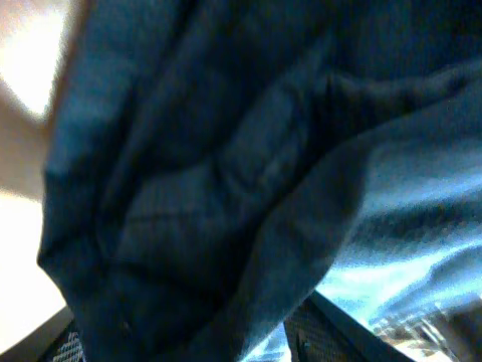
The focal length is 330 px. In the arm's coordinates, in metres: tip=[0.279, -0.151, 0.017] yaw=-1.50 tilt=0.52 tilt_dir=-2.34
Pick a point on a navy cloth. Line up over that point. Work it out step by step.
Navy cloth: pixel (282, 162)
Spot straight below the gripper: (196, 296)
Gap right in the image ≈ 0.028 m
Gap up in the image ≈ 0.033 m
Image right, in the arm's axes = (cos(yaw), sin(yaw)) = (cos(-1.50), sin(-1.50)) = (0.071, -0.997)
Image up, in the arm's axes = (-sin(yaw), cos(yaw)) = (0.997, 0.071)
Move = gap right · image right + gap up · image up = 0.028 · (0.071, -0.997) + 0.033 · (0.997, 0.071) = (0.035, -0.026) m
Goal = tip + move = (0.279, -0.151) + (0.035, -0.026) = (0.314, -0.177) m
Length of the move = √(0.035² + (-0.026)²) = 0.044 m
Lined up already (within 0.02 m)? 0.044 ≥ 0.02, so no
